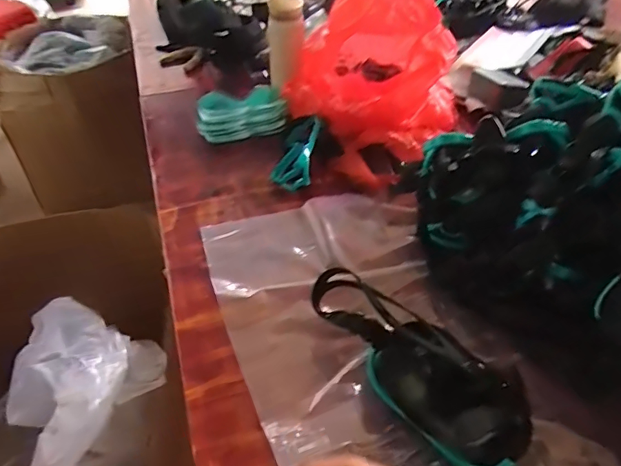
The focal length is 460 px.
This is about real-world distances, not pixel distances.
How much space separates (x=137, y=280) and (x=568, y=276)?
85.3 cm

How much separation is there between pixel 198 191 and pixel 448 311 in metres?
0.429

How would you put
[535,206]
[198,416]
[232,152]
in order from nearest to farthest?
[198,416]
[535,206]
[232,152]

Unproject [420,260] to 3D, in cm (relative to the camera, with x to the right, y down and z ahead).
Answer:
(14.5, 3.6, 61.4)

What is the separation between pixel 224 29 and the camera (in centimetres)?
104.0

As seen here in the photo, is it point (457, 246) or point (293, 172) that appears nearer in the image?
point (457, 246)

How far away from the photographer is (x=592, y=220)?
0.490 metres

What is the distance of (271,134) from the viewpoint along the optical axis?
2.816 ft

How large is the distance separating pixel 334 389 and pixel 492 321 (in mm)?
207

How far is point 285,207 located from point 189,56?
0.570 m

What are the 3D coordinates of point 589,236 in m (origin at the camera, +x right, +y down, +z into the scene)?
(0.298, 0.003, 0.494)

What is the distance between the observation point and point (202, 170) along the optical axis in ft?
2.579

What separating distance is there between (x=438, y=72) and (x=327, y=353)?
0.464m

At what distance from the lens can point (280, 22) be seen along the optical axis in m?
0.819

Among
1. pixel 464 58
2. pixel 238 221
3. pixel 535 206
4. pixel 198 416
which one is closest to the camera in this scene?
pixel 198 416

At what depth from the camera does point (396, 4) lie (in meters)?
0.688

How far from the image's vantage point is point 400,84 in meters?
0.733

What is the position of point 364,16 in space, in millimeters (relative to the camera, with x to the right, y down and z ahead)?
(84, -333, 710)

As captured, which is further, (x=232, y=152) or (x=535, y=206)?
(x=232, y=152)

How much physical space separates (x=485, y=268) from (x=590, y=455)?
0.722ft

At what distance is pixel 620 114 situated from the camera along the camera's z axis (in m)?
0.500

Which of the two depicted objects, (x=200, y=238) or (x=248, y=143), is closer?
(x=200, y=238)

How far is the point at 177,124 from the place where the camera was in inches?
36.49
